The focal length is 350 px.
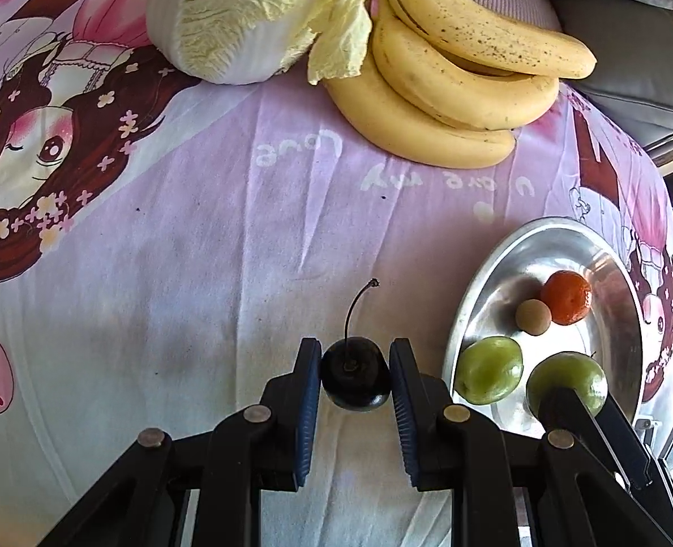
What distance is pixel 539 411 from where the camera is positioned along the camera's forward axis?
0.123 metres

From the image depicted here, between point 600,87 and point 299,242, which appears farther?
point 600,87

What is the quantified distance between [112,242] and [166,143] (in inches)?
2.63

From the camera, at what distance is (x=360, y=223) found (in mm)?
204

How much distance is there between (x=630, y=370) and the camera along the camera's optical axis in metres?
0.225

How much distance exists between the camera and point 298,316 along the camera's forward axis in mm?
187

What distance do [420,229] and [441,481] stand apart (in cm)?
16.8

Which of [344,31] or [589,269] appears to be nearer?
[344,31]

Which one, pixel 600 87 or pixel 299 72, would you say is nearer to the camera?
pixel 299 72

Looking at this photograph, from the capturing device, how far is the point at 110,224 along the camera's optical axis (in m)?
0.165

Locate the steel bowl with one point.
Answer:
(489, 279)

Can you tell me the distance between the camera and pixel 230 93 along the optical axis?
0.643 ft

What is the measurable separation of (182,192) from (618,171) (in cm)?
45.0

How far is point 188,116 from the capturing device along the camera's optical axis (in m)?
0.187

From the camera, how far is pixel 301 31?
14.2 centimetres

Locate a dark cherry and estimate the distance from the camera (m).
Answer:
(354, 376), 0.118 m

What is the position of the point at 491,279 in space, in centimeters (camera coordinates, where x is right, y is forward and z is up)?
(9.9, 20.7, -0.4)

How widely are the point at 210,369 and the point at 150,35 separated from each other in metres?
0.198

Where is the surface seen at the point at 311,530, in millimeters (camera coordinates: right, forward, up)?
(-16, 161, -149)
